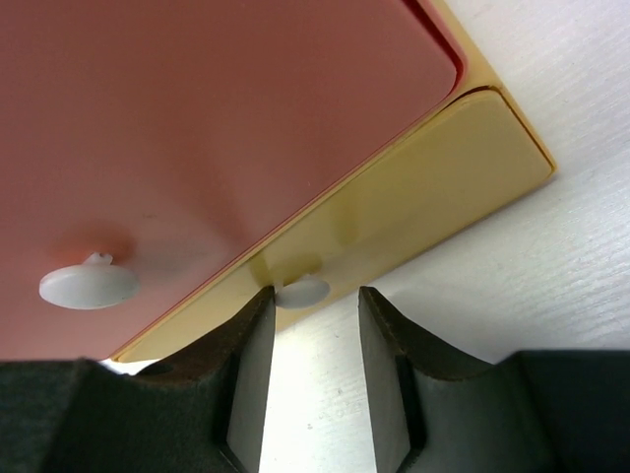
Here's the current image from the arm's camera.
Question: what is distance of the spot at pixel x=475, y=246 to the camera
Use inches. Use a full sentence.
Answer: The spot at pixel x=475, y=246 is at a depth of 5.8in.

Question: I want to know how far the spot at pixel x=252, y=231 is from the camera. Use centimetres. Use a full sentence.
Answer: The estimated depth of the spot at pixel x=252, y=231 from the camera is 10.6cm.

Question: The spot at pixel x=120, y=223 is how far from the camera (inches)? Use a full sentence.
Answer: The camera is separated from the spot at pixel x=120, y=223 by 3.5in.

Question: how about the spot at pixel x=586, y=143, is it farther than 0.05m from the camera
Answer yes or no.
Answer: yes

